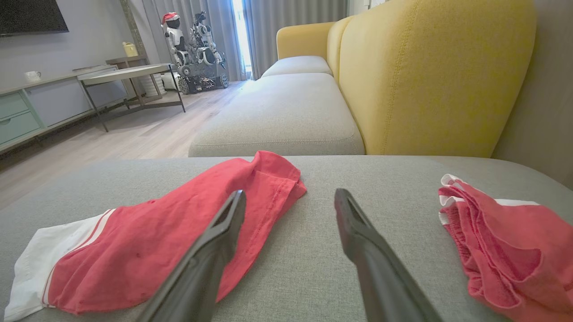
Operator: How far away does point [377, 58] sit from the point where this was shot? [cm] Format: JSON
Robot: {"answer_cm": 57.3}
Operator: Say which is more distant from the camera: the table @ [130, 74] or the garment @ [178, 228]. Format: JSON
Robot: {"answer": "table"}
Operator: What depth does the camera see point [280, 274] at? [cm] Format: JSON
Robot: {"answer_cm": 23.8}
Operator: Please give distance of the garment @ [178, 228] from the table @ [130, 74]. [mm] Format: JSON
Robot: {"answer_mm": 2202}
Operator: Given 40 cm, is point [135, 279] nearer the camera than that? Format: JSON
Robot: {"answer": true}
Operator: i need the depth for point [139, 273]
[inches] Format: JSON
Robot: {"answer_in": 8.5}
